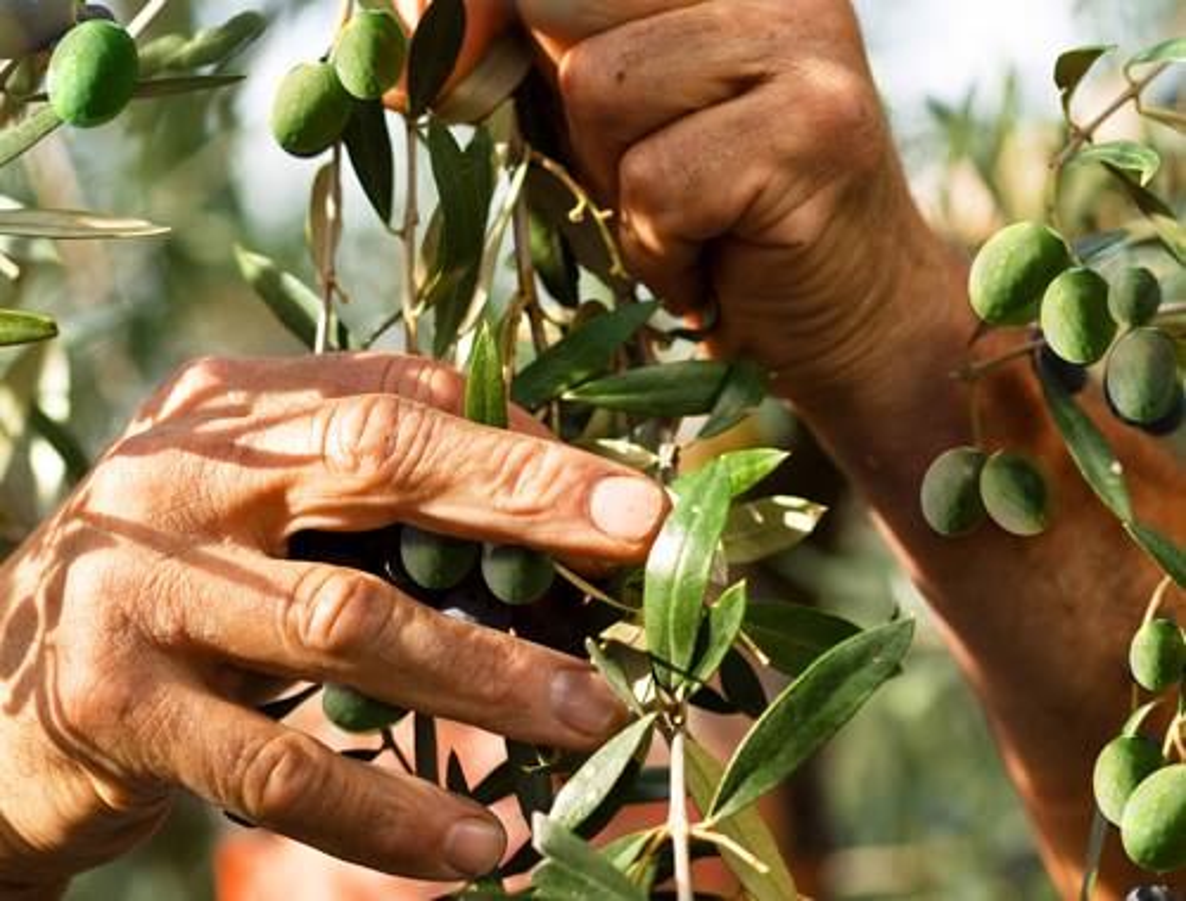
Give the 3D distance separating the unripe olive @ x=93, y=74 and the green leaf @ x=684, y=572. Give it in inches. Reply in plain English.
Measured in 3D, the distance from the unripe olive @ x=93, y=74 to the green leaf @ x=684, y=572 is 6.1 inches.
From end to end, how long is the green leaf @ x=684, y=572, in inches? Reply in plain English.
Judging from the image, the green leaf @ x=684, y=572 is about 1.7 inches long.
Quick check: width of the unripe olive @ x=93, y=74, in inches? Reply in plain English.
A gripper closing on the unripe olive @ x=93, y=74 needs an opening of about 0.7 inches.
For this image, determine the depth of the green leaf @ x=684, y=572. Give it in inches. Reply in plain English.
The range from the camera to the green leaf @ x=684, y=572 is 25.8 inches.
What is the depth value of the unripe olive @ x=93, y=74, in inches? Reply in plain English.
The unripe olive @ x=93, y=74 lies at roughly 26.6 inches from the camera.
the green leaf @ x=684, y=572 how wide
Give it in inches. Reply in plain English.
A grasp on the green leaf @ x=684, y=572 requires a jaw opening of about 0.5 inches.
